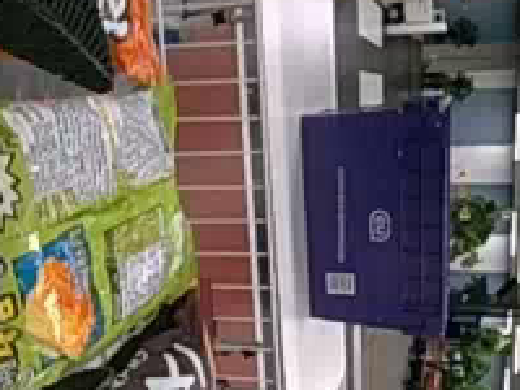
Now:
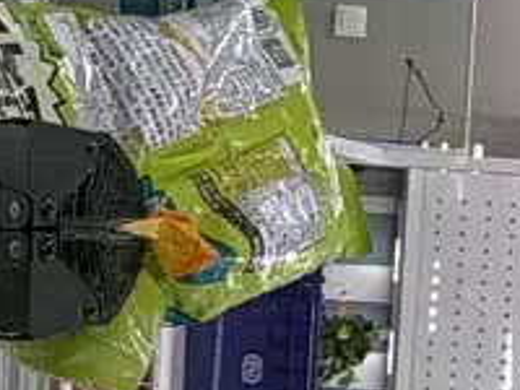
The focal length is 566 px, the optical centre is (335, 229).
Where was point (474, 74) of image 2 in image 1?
out of view
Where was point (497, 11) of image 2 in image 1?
out of view
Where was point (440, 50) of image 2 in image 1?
out of view
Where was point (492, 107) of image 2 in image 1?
out of view
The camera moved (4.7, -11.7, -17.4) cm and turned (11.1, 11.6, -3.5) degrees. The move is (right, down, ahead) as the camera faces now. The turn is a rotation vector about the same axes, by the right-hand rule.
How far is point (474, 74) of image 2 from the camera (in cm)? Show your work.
Match in image 1: out of view, so can't triangulate
Depth: about 218.1 cm
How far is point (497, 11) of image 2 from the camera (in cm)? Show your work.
Match in image 1: out of view, so can't triangulate
Depth: about 216.9 cm
